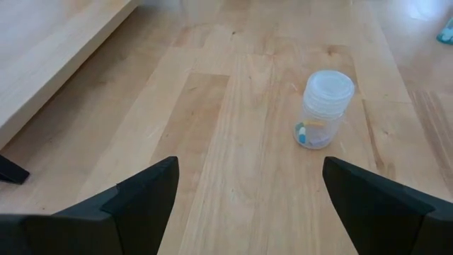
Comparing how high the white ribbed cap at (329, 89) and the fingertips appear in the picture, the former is higher.
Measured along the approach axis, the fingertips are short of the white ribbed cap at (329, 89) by 61 mm.
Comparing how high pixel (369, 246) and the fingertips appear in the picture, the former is lower.
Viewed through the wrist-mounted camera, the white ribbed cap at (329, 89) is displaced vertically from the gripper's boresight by 28 mm up.
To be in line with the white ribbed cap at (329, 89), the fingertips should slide 59 mm to the right.
